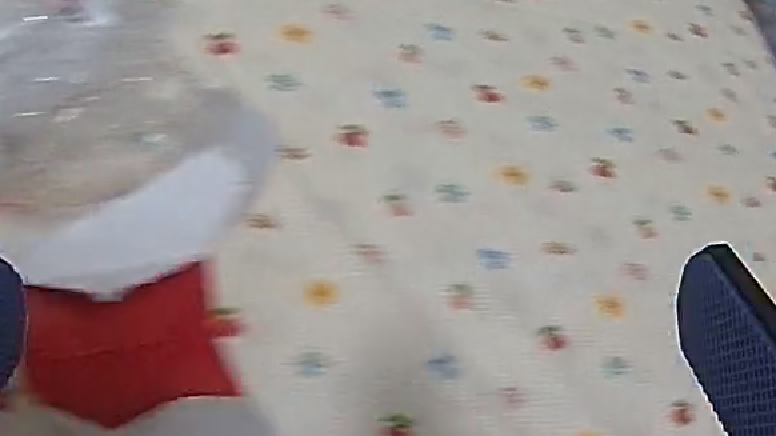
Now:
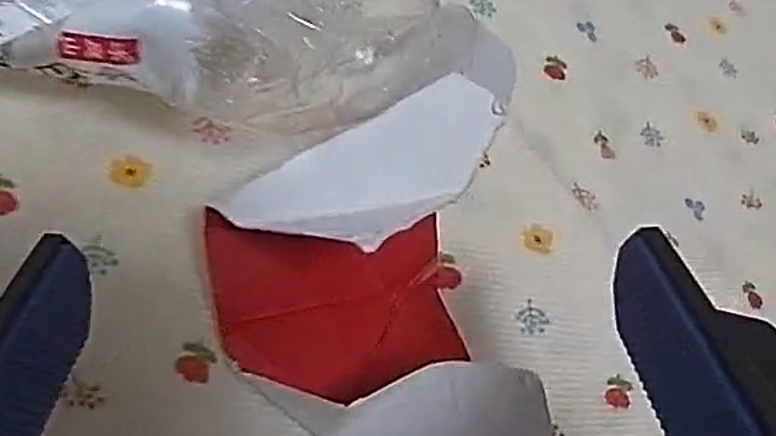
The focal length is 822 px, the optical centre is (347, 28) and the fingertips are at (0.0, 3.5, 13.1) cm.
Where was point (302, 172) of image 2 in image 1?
[74, 238]
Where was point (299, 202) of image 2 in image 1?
[71, 263]
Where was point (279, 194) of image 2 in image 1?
[55, 256]
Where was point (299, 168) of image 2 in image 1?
[71, 235]
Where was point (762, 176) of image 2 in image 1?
[574, 223]
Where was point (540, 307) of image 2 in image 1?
[318, 352]
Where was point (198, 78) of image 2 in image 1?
out of view
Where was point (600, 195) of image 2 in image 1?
[390, 250]
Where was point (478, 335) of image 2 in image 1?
[255, 376]
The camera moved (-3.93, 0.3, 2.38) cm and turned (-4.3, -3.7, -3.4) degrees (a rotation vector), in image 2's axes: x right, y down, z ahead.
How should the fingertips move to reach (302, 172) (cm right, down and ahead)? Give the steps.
Match in image 1: (74, 238)
Lens distortion: too large to triangulate
Estimated depth ≈ 13.8 cm
Right of the camera = (x − centre x) × depth ÷ focal length = (302 − 347) × 13.8 ÷ 822 = -0.8 cm
Down from the camera = (y − centre y) × depth ÷ focal length = (172 − 28) × 13.8 ÷ 822 = 2.4 cm
From the fingertips = (right, down, depth) − fingertips = (-0.8, 2.4, 13.8) − (0.0, 3.5, 13.1) = (-0.8, -1.1, 0.7) cm
Between the fingers? maybe
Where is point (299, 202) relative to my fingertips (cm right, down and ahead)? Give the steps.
Match in image 1: (71, 263)
Lens distortion: too large to triangulate
Estimated depth ≈ 13.6 cm
Right of the camera = (x − centre x) × depth ÷ focal length = (299 − 347) × 13.6 ÷ 822 = -0.8 cm
Down from the camera = (y − centre y) × depth ÷ focal length = (202 − 28) × 13.6 ÷ 822 = 2.9 cm
From the fingertips = (right, down, depth) − fingertips = (-0.8, 2.9, 13.6) − (0.0, 3.5, 13.1) = (-0.8, -0.6, 0.5) cm
Between the fingers? maybe
